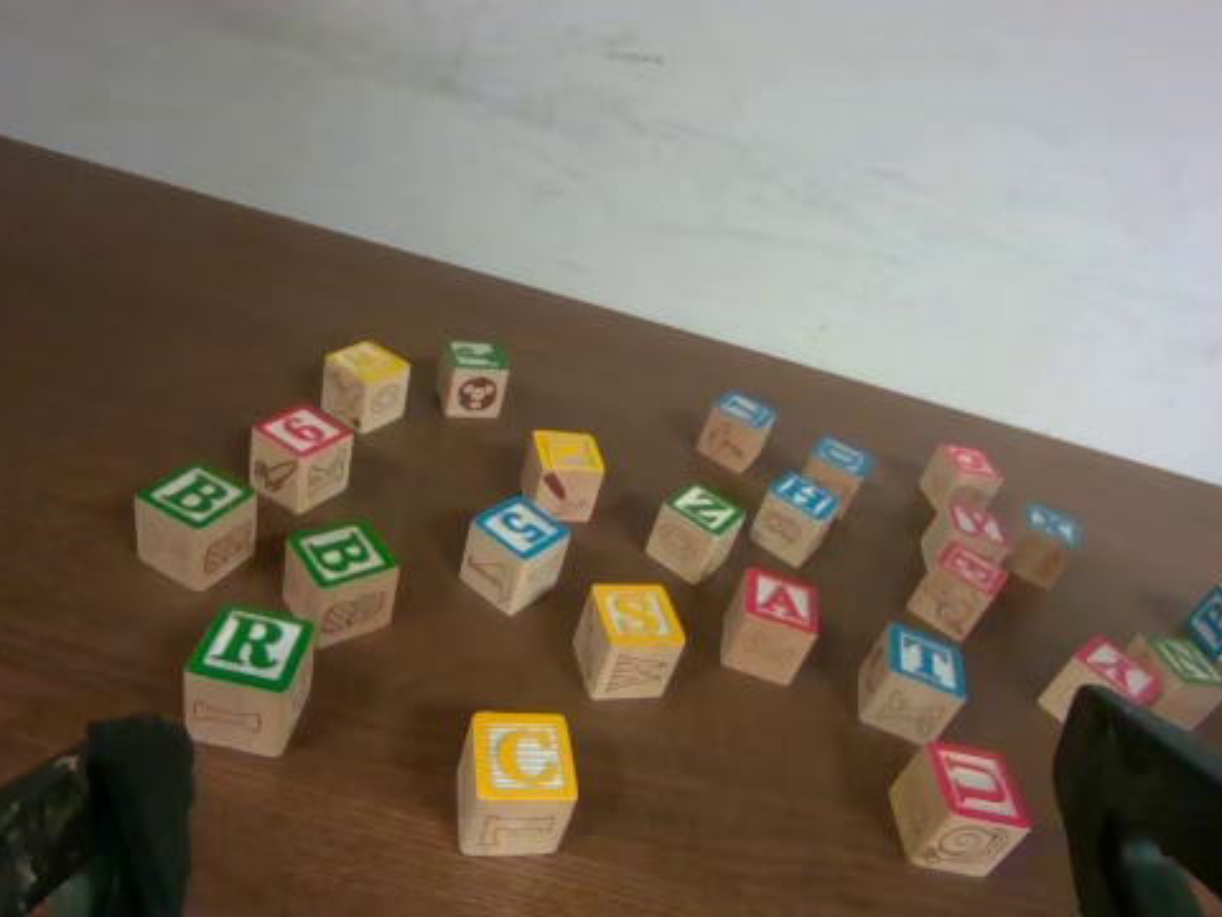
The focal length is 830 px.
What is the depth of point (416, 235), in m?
0.596
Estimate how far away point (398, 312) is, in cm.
52.4
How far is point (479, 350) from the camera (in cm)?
44.2
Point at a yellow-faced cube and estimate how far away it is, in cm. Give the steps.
Pixel: (515, 767)
Edge pixels: (518, 714), (518, 854)
Span in pixels = 854 − 714 = 140 px
Actual span ≈ 4.1 cm
Distance = focal length × actual span / span in pixels = 830 × 4.1 / 140 = 24.3 cm
